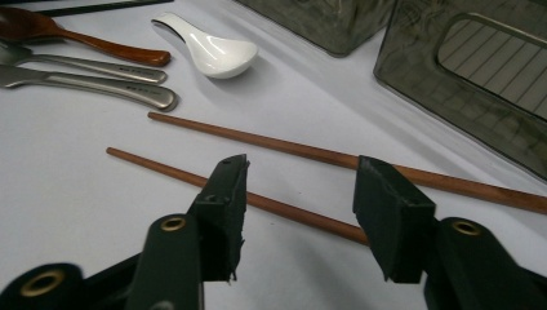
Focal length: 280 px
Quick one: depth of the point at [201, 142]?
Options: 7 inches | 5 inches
7 inches
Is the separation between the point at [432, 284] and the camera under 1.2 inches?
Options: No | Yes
No
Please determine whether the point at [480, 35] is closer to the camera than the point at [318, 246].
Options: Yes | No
No
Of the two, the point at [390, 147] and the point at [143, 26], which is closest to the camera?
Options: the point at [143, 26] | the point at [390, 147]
the point at [390, 147]
